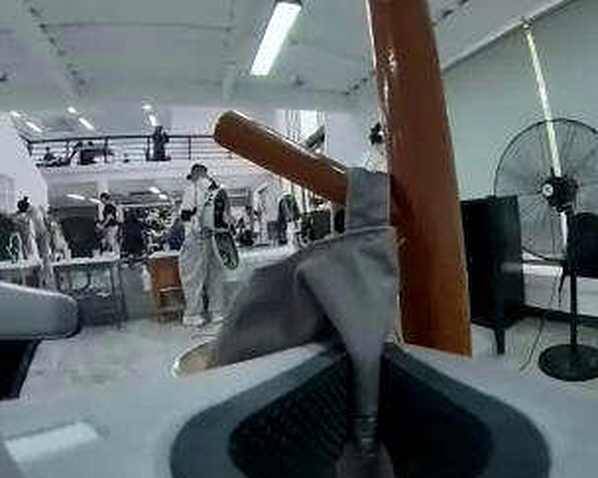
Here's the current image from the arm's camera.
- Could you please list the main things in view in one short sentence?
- A grey fabric item hanging on a brown wooden post, a black fan, tables and several people are in view.
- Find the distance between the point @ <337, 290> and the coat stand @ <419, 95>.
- about 0.3 ft
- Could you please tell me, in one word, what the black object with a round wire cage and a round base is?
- Fan
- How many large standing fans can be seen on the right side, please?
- One fan
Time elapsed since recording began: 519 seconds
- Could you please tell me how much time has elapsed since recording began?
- 519 seconds
